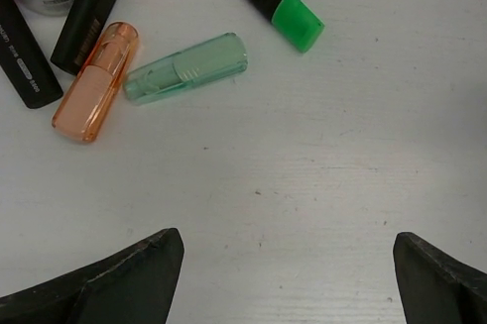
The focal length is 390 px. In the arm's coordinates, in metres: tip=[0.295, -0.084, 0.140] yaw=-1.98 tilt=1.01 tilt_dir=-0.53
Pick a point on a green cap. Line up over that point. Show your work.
Green cap: at (300, 24)
Going straight down, the gripper lands at: (261, 241)
Gap right in the image ≈ 0.021 m
Gap up in the image ≈ 0.147 m
Image right, in the arm's axes = (cos(yaw), sin(yaw)) = (cos(-1.98), sin(-1.98)) = (-0.398, -0.917)
Image up, in the arm's axes = (-sin(yaw), cos(yaw)) = (0.917, -0.398)
Move = gap right × image right + gap up × image up = 0.021 × (-0.398, -0.917) + 0.147 × (0.917, -0.398) = (0.126, -0.078) m
Goal = tip + move = (0.295, -0.084) + (0.126, -0.078) = (0.421, -0.162) m
Length of the move = √(0.126² + (-0.078)²) = 0.148 m
Lined up before the move (within 0.02 m)? 0.148 ≥ 0.02, so no
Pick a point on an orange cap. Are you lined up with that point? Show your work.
Orange cap: at (87, 99)
Going straight down, the gripper lands at: (261, 241)
Gap right in the image ≈ -0.114 m
Gap up in the image ≈ 0.089 m
Image right, in the arm's axes = (cos(yaw), sin(yaw)) = (cos(-1.98), sin(-1.98)) = (-0.398, -0.917)
Image up, in the arm's axes = (-sin(yaw), cos(yaw)) = (0.917, -0.398)
Move = gap right × image right + gap up × image up = -0.114 × (-0.398, -0.917) + 0.089 × (0.917, -0.398) = (0.127, 0.069) m
Goal = tip + move = (0.295, -0.084) + (0.127, 0.069) = (0.422, -0.015) m
Length of the move = √(0.127² + 0.069²) = 0.145 m
Lined up (within 0.02 m)? 0.145 ≥ 0.02, so no
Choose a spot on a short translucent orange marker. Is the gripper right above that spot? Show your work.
Short translucent orange marker: at (94, 81)
Going straight down, the gripper lands at: (261, 241)
Gap right in the image ≈ -0.110 m
Gap up in the image ≈ 0.101 m
Image right, in the arm's axes = (cos(yaw), sin(yaw)) = (cos(-1.98), sin(-1.98)) = (-0.398, -0.917)
Image up, in the arm's axes = (-sin(yaw), cos(yaw)) = (0.917, -0.398)
Move = gap right × image right + gap up × image up = -0.110 × (-0.398, -0.917) + 0.101 × (0.917, -0.398) = (0.136, 0.061) m
Goal = tip + move = (0.295, -0.084) + (0.136, 0.061) = (0.431, -0.023) m
Length of the move = √(0.136² + 0.061²) = 0.149 m
Lined up (within 0.02 m)? 0.149 ≥ 0.02, so no
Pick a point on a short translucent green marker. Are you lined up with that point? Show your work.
Short translucent green marker: at (185, 68)
Going straight down, the gripper lands at: (261, 241)
Gap right in the image ≈ -0.053 m
Gap up in the image ≈ 0.113 m
Image right, in the arm's axes = (cos(yaw), sin(yaw)) = (cos(-1.98), sin(-1.98)) = (-0.398, -0.917)
Image up, in the arm's axes = (-sin(yaw), cos(yaw)) = (0.917, -0.398)
Move = gap right × image right + gap up × image up = -0.053 × (-0.398, -0.917) + 0.113 × (0.917, -0.398) = (0.125, 0.004) m
Goal = tip + move = (0.295, -0.084) + (0.125, 0.004) = (0.420, -0.080) m
Length of the move = √(0.125² + 0.004²) = 0.125 m
Lined up (within 0.02 m)? 0.125 ≥ 0.02, so no
